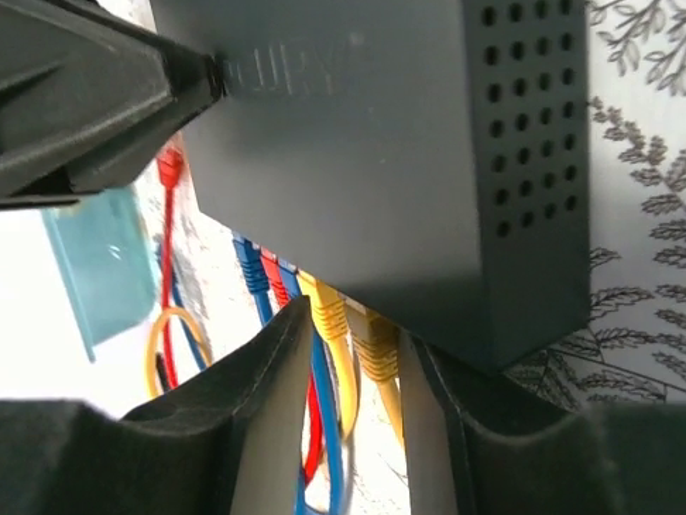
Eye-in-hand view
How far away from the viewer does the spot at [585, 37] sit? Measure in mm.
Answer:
approx. 80 millimeters
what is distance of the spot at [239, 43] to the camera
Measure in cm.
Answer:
approx. 13.5 centimeters
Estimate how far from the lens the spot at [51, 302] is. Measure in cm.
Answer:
approx. 71.6 centimeters
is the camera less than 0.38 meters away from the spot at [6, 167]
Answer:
yes
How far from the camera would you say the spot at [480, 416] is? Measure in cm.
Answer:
approx. 7.1 centimeters
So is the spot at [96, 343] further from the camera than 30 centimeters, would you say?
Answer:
yes
